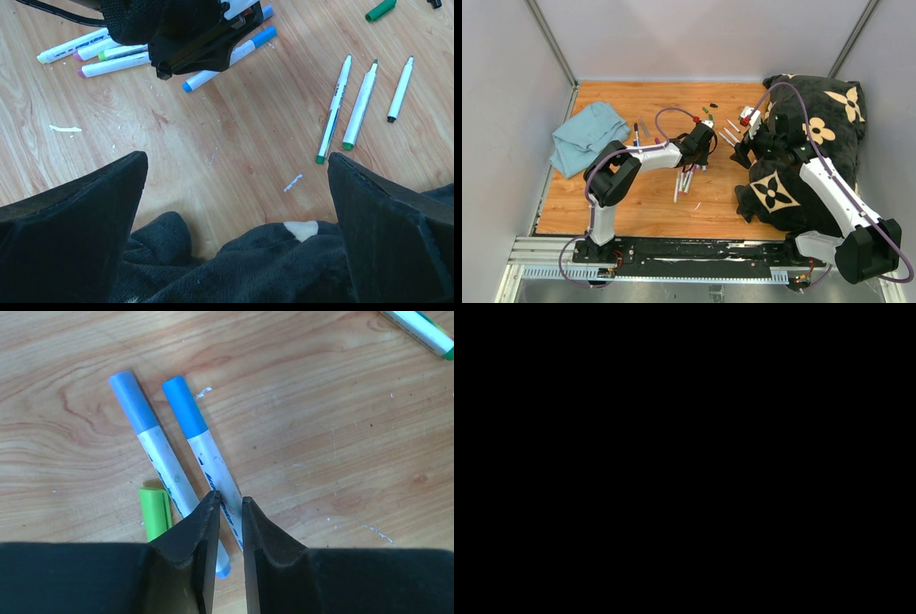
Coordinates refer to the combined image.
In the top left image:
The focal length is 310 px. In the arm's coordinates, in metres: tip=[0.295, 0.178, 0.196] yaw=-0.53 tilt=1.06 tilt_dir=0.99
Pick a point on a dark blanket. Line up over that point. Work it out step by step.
Dark blanket: pixel (260, 264)
Where the gripper would land: (227, 170)
Offset right in the picture ~ 0.026 m
Offset up in the picture ~ -0.078 m
Picture right, in the arm's axes = (cos(yaw), sin(yaw)) = (cos(-0.53), sin(-0.53)) = (0.863, -0.506)
Picture up, in the arm's axes = (-sin(yaw), cos(yaw)) = (0.506, 0.863)
Move = offset right * picture right + offset up * picture up = 0.026 * (0.863, -0.506) + (-0.078) * (0.506, 0.863) = (-0.017, -0.080) m
Target = tip + move = (0.295, 0.178) + (-0.017, -0.080) = (0.278, 0.098) m
Distance to move = sqrt((-0.017)**2 + (-0.080)**2) = 0.082 m
Lined up before the move (within 0.02 m)? 0.082 >= 0.02, so no
